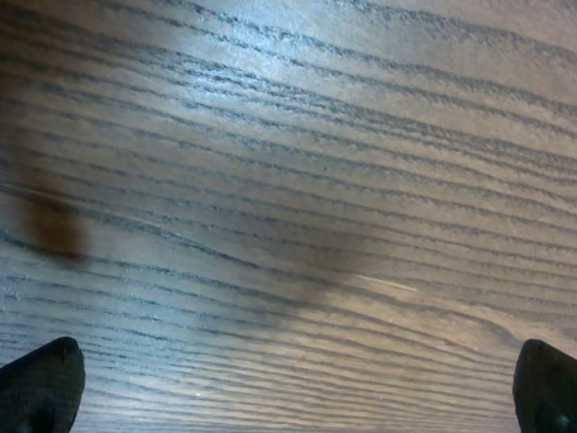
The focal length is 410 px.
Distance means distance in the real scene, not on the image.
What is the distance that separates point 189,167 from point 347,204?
0.05m

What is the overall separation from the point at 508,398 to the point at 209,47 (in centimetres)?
10.6

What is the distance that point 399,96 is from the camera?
0.12 m

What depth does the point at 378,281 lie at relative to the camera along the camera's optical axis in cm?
15.1

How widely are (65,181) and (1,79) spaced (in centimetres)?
2.6

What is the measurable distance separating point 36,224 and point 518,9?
0.15 metres

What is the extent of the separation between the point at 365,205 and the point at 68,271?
9.0 centimetres

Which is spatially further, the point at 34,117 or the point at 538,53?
the point at 538,53

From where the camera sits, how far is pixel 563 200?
0.16 meters

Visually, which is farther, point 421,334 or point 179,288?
point 421,334

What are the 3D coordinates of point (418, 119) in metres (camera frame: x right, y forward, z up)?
(0.040, 0.128, 0.030)

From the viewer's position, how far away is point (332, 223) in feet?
0.44

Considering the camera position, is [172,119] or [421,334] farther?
[421,334]

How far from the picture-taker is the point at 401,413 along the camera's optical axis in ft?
0.62

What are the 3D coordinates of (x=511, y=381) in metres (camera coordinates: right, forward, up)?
(0.048, 0.087, -0.035)

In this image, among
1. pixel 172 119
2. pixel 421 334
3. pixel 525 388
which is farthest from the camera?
pixel 421 334

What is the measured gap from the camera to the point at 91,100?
99 mm

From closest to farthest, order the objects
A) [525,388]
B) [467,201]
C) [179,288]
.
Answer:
[525,388] < [179,288] < [467,201]

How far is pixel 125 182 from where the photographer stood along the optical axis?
10.9 cm

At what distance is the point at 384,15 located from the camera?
0.11 m

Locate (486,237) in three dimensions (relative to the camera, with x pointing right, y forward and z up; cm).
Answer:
(7.7, 15.8, -0.8)

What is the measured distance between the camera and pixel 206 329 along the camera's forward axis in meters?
0.14
